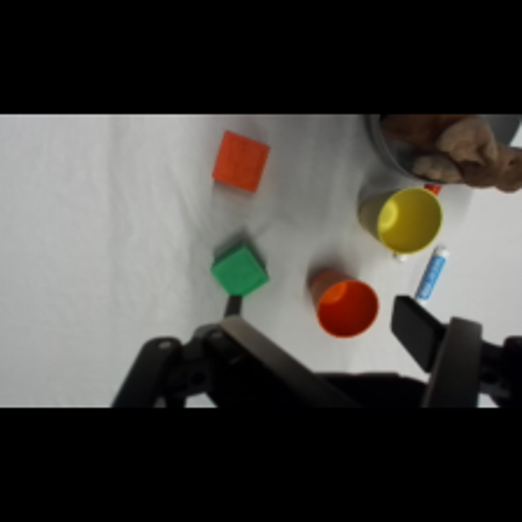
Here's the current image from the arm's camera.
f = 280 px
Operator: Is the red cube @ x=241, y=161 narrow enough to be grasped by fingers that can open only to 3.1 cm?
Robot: no
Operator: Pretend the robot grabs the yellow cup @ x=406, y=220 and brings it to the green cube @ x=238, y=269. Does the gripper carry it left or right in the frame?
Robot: left
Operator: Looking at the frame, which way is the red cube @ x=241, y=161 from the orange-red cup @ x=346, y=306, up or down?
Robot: up
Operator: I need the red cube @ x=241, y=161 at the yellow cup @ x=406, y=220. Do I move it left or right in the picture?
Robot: right
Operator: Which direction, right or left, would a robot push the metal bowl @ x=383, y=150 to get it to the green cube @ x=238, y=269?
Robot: left
